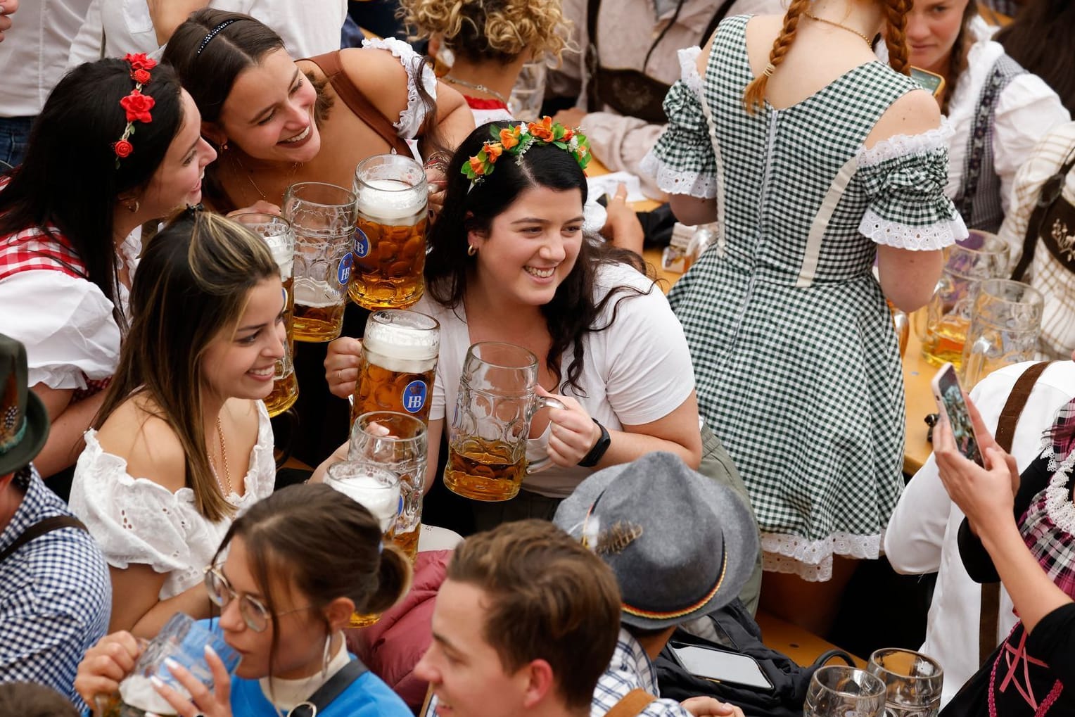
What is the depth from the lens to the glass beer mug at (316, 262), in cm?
385.3
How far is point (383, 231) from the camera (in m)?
3.874
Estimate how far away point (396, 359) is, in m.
3.759
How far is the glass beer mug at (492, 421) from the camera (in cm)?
380.6
